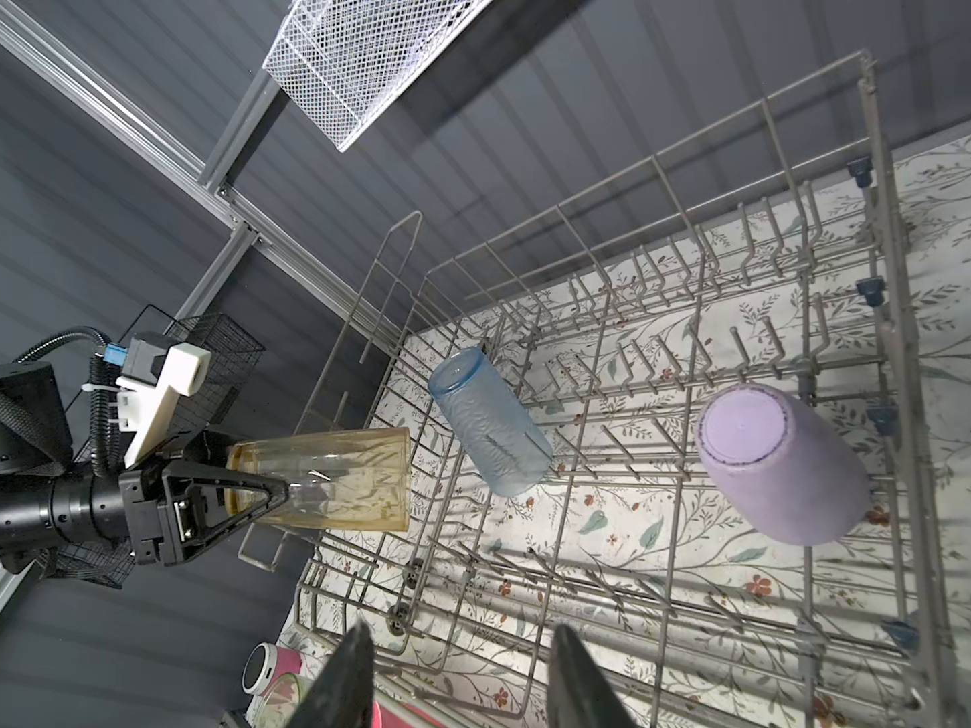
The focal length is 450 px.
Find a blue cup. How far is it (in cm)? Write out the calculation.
Position in the image: (507, 447)
Opposite edges: (447, 358), (532, 485)
Span in pixels = √((532 − 447)² + (485 − 358)²) = 153 px
Actual span ≈ 15.3 cm
Distance from the camera = focal length × actual span / span in pixels = 450 × 15.3 / 153 = 45.0 cm
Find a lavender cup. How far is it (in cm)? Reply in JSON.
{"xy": [779, 461], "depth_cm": 23.6}
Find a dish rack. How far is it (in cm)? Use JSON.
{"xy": [775, 659], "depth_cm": 31.1}
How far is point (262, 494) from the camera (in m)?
0.34
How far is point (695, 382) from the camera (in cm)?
44.8
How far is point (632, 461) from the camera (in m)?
0.46
